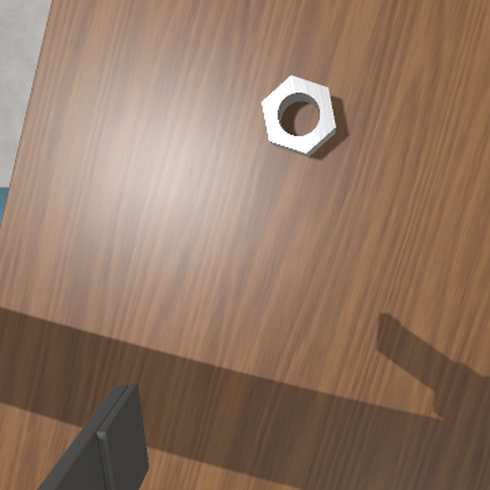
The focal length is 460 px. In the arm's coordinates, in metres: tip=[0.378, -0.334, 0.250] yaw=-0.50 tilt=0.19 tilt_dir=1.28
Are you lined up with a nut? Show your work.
Nut: pixel (293, 95)
Where the gripper would land: (331, 289)
Gap right in the image ≈ -0.019 m
Gap up in the image ≈ 0.115 m
Image right, in the arm's axes = (cos(yaw), sin(yaw)) = (cos(-0.50), sin(-0.50)) = (0.878, -0.479)
Image up, in the arm's axes = (-sin(yaw), cos(yaw)) = (0.479, 0.878)
Move = gap right * image right + gap up * image up = -0.019 * (0.878, -0.479) + 0.115 * (0.479, 0.878) = (0.038, 0.110) m
New position = tip + move = (0.378, -0.334) + (0.038, 0.110) = (0.416, -0.224) m
Length of the move = sqrt(0.038^2 + 0.110^2) = 0.116 m
Lined up (within 0.02 m)? 0.116 >= 0.02, so no
